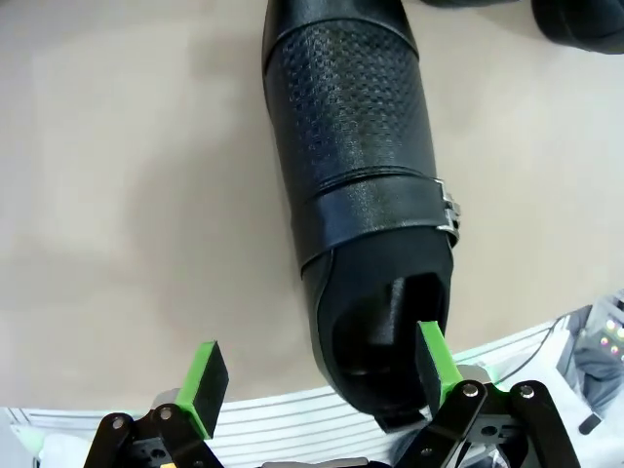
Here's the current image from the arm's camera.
**Question:** Depth estimate for the spot at column 545, row 350, please. Report lengths in mm. A rough figure will do. Reply in plain English.
**Answer:** From the lens, the spot at column 545, row 350 is about 563 millimetres away.

**Question:** Would the spot at column 64, row 264 be farther from the viewpoint than the spot at column 565, row 156? Answer yes or no.
**Answer:** no

**Question:** is the spot at column 264, row 418 behind the spot at column 223, row 333 depth-wise
Answer yes or no.
**Answer:** yes

**Question:** What's the distance between the spot at column 565, row 156 and the spot at column 64, row 264 (mm)? A rough figure will do. Reply in plain English.
**Answer:** distance from the spot at column 565, row 156 to the spot at column 64, row 264 is roughly 394 millimetres

**Question:** Find the real distance, not the image one, between the spot at column 416, row 20 and the spot at column 28, row 273. Report lengths in mm. A rough figure will do. Reply in plain English.
**Answer:** A string stretched from the spot at column 416, row 20 to the spot at column 28, row 273 would measure 303 millimetres.

**Question:** distance the spot at column 223, row 333 and the spot at column 264, row 418
Report lengths in mm. A rough figure will do. Reply in plain English.
**Answer:** Measured in 3D, the distance from the spot at column 223, row 333 to the spot at column 264, row 418 is 314 millimetres.

**Question:** I'd like the distance from the camera to the spot at column 28, row 273. Report lengths in mm. A rough figure will do. Reply in plain English.
**Answer:** The spot at column 28, row 273 is at a depth of 186 millimetres.

**Question:** How far does the spot at column 416, row 20 lie from the point of view of this shot (mm)? A rough figure will do. Reply in plain English.
**Answer:** The distance between the lens and the spot at column 416, row 20 is 182 millimetres.

